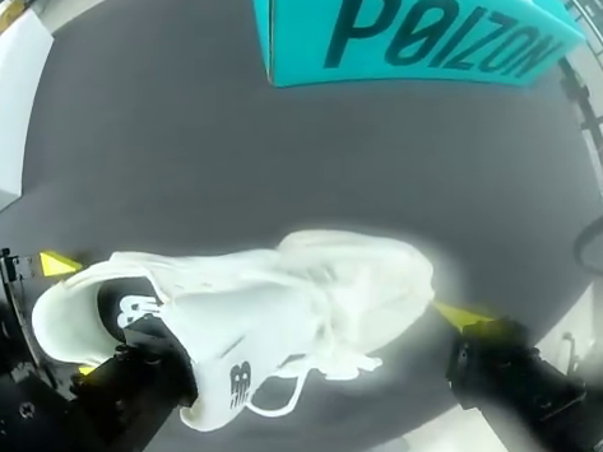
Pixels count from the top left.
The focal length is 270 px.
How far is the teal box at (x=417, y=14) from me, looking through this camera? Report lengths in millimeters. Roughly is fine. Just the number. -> 151
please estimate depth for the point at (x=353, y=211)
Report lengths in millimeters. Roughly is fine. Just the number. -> 236
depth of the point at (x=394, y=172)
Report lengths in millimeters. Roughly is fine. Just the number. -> 242
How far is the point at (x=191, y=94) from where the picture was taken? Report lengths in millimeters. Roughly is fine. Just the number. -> 234
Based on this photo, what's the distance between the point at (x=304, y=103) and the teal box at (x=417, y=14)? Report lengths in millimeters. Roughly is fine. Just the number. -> 137
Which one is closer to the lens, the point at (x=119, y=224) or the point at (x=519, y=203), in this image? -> point at (x=119, y=224)
